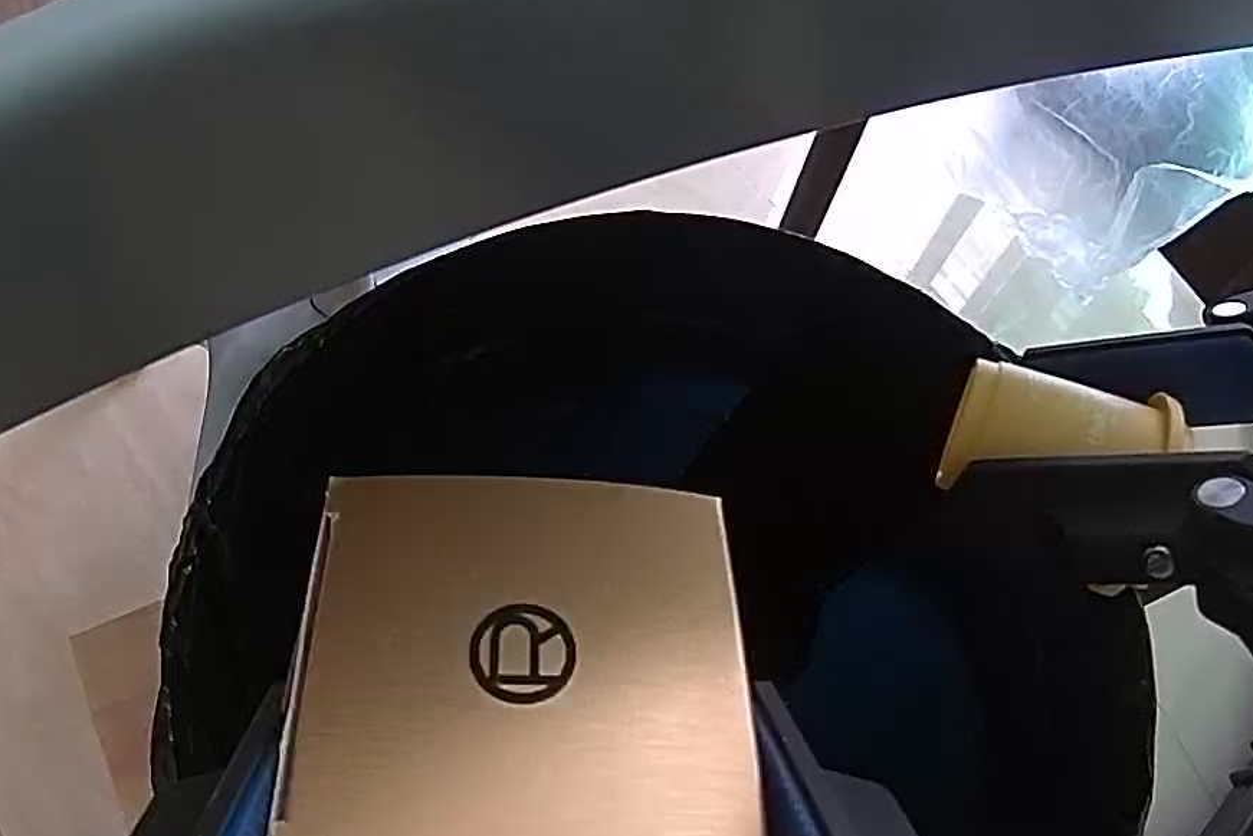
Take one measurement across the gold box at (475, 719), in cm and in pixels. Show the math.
Physical size ≈ 5.4 cm
Opposite edges: (288, 714), (749, 727)
Size in the image = √((749 - 288)² + (727 - 714)²) = 461 px
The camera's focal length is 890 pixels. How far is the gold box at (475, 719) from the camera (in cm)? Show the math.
Depth = focal length × physical size / size in the image = 890 × 5.4 / 461 = 10.4 cm
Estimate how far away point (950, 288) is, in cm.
112.2
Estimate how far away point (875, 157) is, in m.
1.159
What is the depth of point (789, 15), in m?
0.081
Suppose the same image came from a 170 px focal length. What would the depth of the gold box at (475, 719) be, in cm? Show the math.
Depth = focal length × physical size / size in the image = 170 × 5.4 / 461 = 2.0 cm
